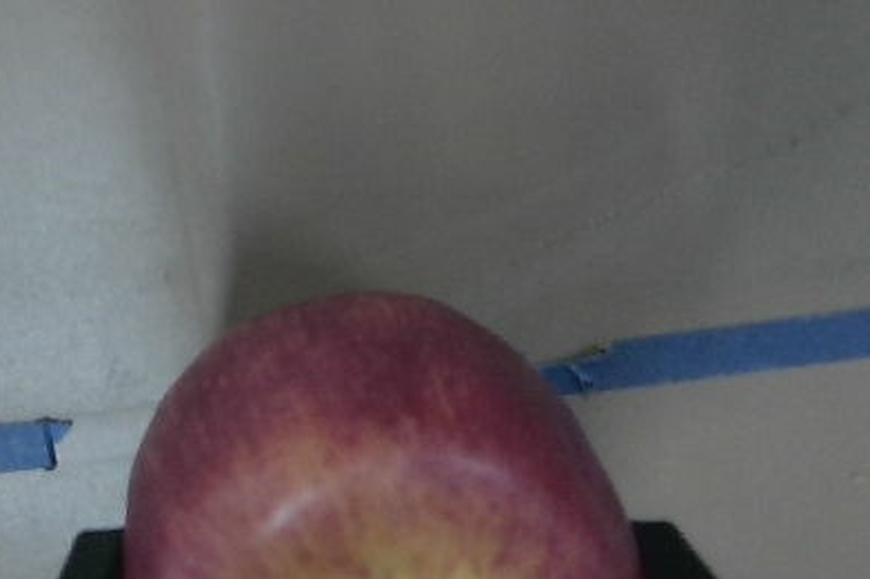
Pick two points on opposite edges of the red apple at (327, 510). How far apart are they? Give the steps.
Physical span ≈ 6.7 cm
Edge pixels: (127, 510), (624, 510)
Span in pixels = 624 − 127 = 497 px
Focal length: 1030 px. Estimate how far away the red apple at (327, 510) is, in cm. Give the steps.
Distance from the camera = focal length × physical span ÷ span in pixels = 1030 × 6.7 ÷ 497 = 13.9 cm
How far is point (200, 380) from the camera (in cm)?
15.0
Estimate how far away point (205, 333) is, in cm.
19.1
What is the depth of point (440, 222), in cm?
18.5
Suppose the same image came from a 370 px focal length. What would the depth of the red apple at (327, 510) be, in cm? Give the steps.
Distance from the camera = focal length × physical span ÷ span in pixels = 370 × 6.7 ÷ 497 = 5.0 cm
